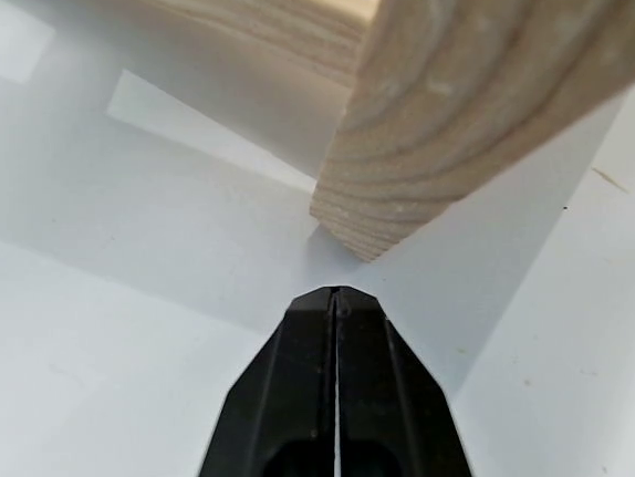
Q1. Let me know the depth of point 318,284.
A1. 0.103 m

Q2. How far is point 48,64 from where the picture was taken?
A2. 0.127 m

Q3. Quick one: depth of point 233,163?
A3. 0.117 m

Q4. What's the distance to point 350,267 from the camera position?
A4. 0.106 m

